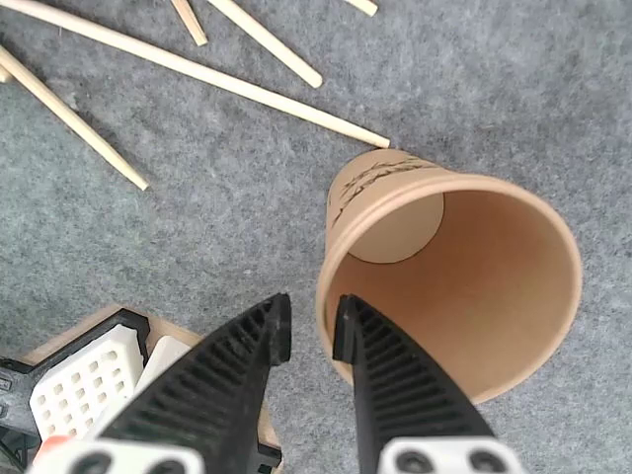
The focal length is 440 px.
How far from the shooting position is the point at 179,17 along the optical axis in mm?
178

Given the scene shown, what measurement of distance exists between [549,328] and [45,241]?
0.688 ft

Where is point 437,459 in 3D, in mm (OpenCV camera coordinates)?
(19, 37, 74)

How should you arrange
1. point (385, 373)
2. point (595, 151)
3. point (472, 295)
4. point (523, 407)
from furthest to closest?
point (523, 407)
point (595, 151)
point (472, 295)
point (385, 373)

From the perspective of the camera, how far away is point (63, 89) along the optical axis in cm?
18.3

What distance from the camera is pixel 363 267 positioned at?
204mm

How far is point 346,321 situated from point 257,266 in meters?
0.11

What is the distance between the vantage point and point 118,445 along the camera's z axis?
2.90 inches

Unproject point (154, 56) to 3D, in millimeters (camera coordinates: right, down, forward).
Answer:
(-68, -72, 178)

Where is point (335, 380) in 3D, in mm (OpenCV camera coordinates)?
(5, 78, 242)

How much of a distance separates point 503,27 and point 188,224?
0.535ft

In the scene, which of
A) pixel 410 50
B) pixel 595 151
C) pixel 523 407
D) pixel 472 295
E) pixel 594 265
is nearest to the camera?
pixel 472 295

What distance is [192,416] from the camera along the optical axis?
0.09m

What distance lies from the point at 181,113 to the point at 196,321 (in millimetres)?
101

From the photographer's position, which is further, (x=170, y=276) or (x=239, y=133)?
(x=170, y=276)

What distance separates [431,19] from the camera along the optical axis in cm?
18.6

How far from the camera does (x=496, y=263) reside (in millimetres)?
159

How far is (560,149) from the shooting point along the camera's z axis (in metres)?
0.21

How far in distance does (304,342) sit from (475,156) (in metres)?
0.12

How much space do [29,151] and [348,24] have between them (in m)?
0.15

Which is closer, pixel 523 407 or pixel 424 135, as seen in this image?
pixel 424 135

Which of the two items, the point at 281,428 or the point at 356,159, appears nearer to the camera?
the point at 356,159

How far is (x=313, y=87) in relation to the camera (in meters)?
0.19
